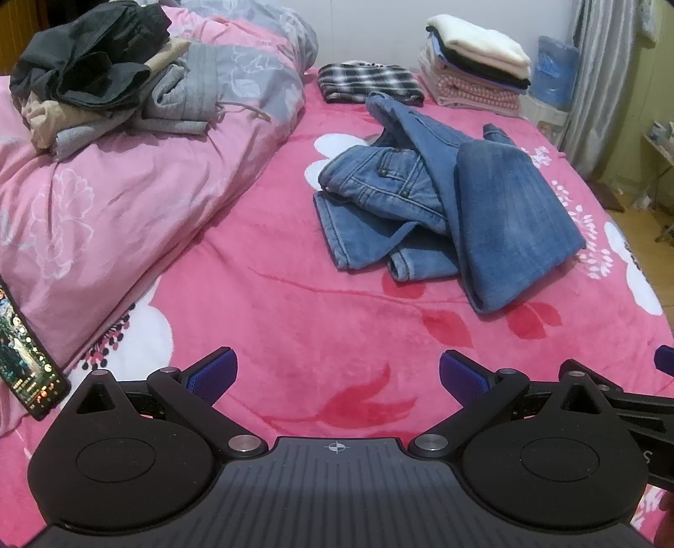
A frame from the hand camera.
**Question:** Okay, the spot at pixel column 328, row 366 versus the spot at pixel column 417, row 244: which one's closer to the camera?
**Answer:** Between the spot at pixel column 328, row 366 and the spot at pixel column 417, row 244, the lens is nearest to the spot at pixel column 328, row 366.

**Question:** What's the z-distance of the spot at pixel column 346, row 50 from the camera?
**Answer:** The distance between the lens and the spot at pixel column 346, row 50 is 52.1 inches.

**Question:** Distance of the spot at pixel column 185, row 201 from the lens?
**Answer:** The camera sees the spot at pixel column 185, row 201 at a depth of 12.6 inches.

